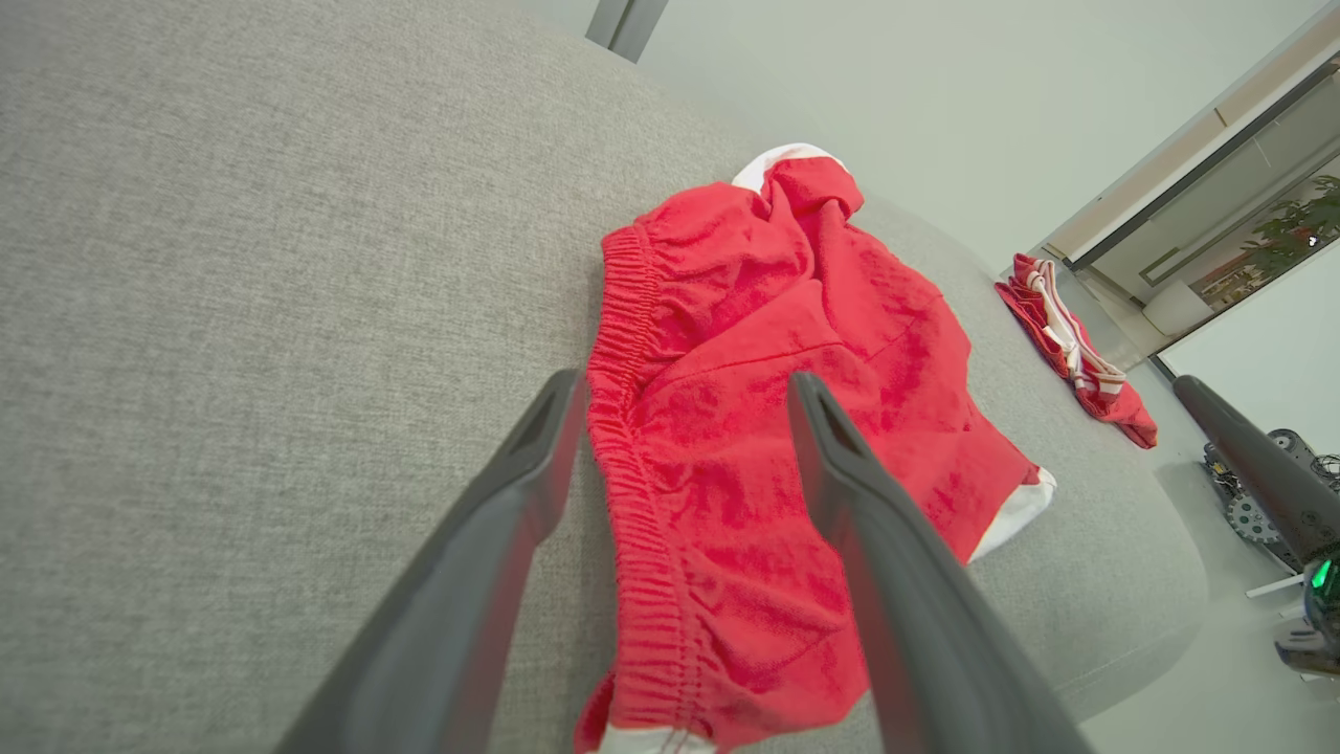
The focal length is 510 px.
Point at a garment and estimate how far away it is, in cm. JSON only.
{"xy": [1110, 399], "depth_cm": 44.6}
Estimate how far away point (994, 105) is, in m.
0.821
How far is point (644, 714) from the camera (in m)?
0.099
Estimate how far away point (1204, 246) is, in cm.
326.1
